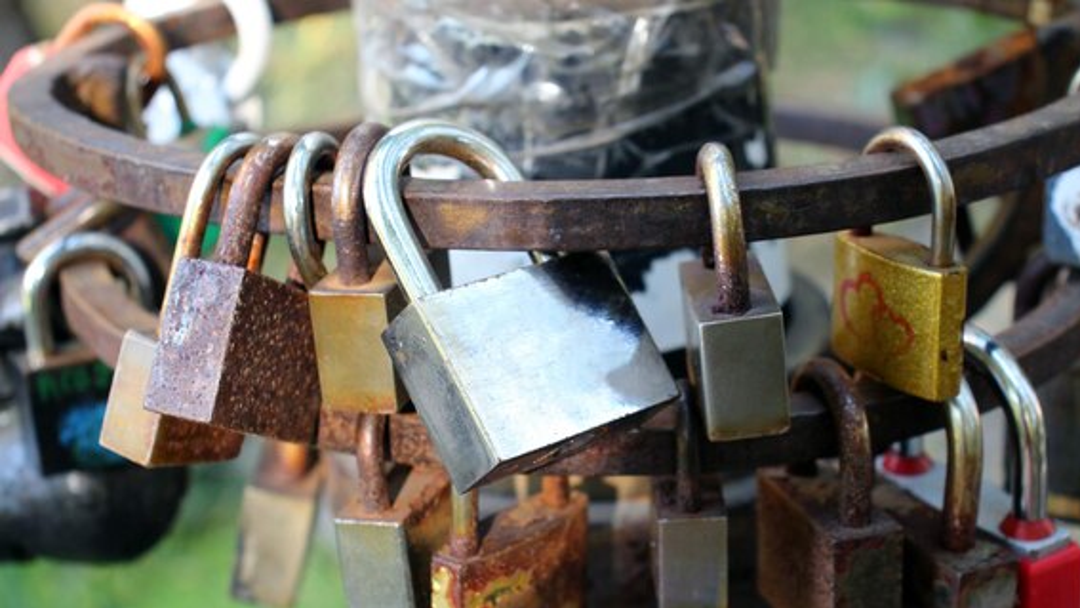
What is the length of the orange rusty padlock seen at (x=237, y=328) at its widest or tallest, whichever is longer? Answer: 5.7 centimeters
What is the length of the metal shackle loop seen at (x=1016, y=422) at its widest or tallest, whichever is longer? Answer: 4.5 centimeters
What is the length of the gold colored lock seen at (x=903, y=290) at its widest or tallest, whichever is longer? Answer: 5.5 centimeters
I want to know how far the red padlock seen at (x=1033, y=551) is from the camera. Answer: 53.6 centimeters
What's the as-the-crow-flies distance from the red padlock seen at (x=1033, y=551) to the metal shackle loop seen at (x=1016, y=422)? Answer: 2.9 centimeters
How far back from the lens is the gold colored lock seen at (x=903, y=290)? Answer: 50.2 centimeters
